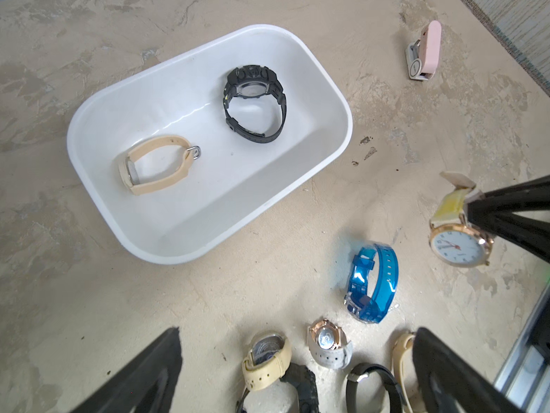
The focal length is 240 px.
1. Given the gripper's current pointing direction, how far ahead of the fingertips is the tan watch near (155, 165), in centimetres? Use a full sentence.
The fingertips would draw even with the tan watch near (155, 165) after a forward move of 18.7 cm.
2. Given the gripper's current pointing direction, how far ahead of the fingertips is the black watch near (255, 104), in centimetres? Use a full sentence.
The fingertips would draw even with the black watch near (255, 104) after a forward move of 25.8 cm.
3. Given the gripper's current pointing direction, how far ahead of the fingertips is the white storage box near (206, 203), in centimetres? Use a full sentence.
The fingertips would draw even with the white storage box near (206, 203) after a forward move of 17.1 cm.
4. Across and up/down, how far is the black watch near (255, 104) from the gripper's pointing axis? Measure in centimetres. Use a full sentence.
The sideways and vertical offset from the gripper's axis to the black watch near (255, 104) is 5.4 cm left and 5.7 cm up.
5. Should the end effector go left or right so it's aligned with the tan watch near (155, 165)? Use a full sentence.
Compared with the jaws, the tan watch near (155, 165) is off to the left.
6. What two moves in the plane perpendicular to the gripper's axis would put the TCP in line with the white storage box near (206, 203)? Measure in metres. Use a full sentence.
To line the gripper up with the white storage box near (206, 203) in its own frame, it should move 0.101 m left and 0.029 m down.
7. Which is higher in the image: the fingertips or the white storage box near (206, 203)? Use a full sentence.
In the image, the white storage box near (206, 203) appears higher than the fingertips.
